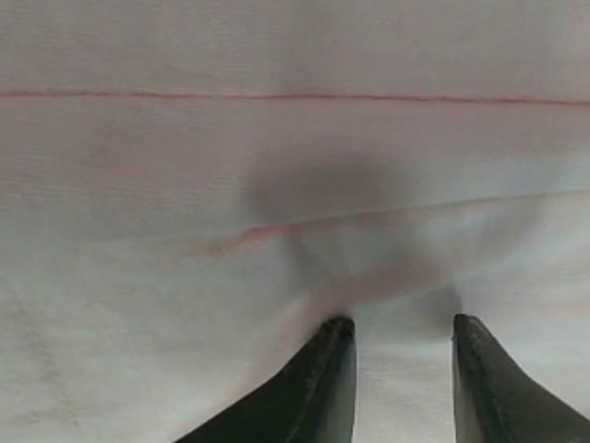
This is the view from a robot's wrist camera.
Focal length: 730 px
Query: the camera and point (488, 217) less than 6 cm apart? Format: JSON
Result: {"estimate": false}
Query: I need to know: is point (178, 324) over 31 cm from the camera? Format: JSON
Result: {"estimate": false}
Query: Distance of point (260, 240) from the lens? Use centimetres. Format: JSON
Result: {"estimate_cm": 12.8}
Query: How far from the camera would you say point (232, 356) is? Use centimetres. Format: JSON
Result: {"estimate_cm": 14.7}
